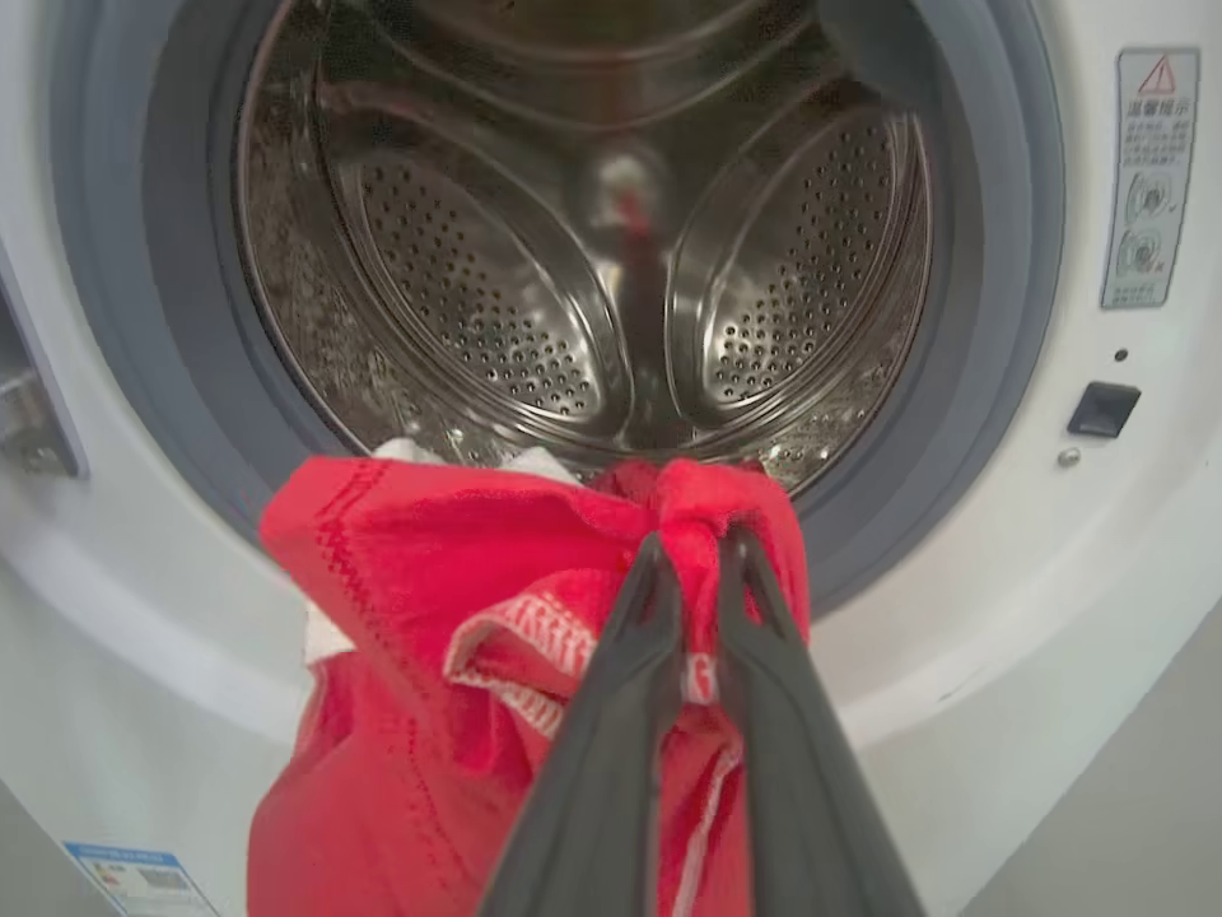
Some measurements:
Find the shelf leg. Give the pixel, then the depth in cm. This photo doesn't show any shelf leg.
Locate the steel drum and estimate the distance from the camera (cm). 597,255, 54.5 centimetres
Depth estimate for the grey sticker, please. 19.6 centimetres
